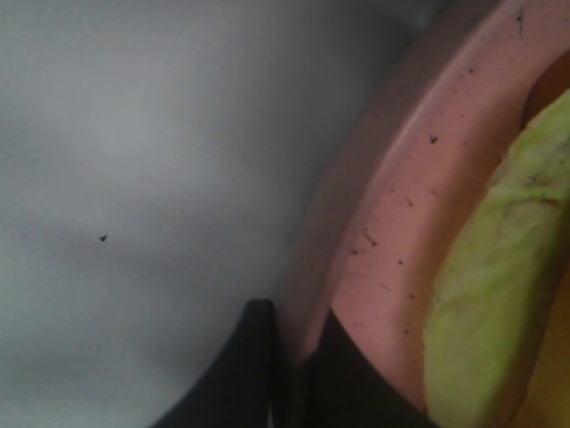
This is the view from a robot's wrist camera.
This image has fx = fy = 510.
1. Compute the norm of the vector from the spot at 231,312 to the spot at 5,422.
[a] 17 cm
[b] 10 cm
[b] 10 cm
2. Give me the depth of the spot at 381,49.
[a] 24 cm
[b] 3 cm
[c] 12 cm
[d] 6 cm
[a] 24 cm
3. Report the point-to-point distance between the spot at 121,47 and the spot at 171,8.
[a] 1 cm
[b] 2 cm
[b] 2 cm
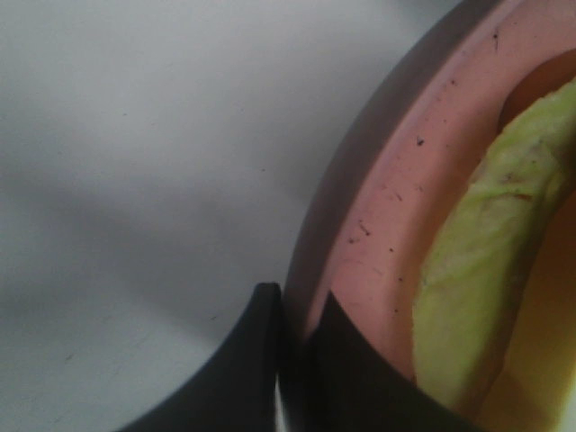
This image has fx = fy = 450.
4. Compute the norm of the vector from the sandwich at 477,298 to the spot at 85,131.
[a] 2 cm
[b] 4 cm
[c] 18 cm
[d] 8 cm
[c] 18 cm
5. Give me the depth of the spot at 273,246.
[a] 49 cm
[b] 28 cm
[b] 28 cm
6. Report the point-to-point distance between the spot at 165,202 and the spot at 20,75.
[a] 30 cm
[b] 55 cm
[c] 9 cm
[d] 16 cm
[c] 9 cm
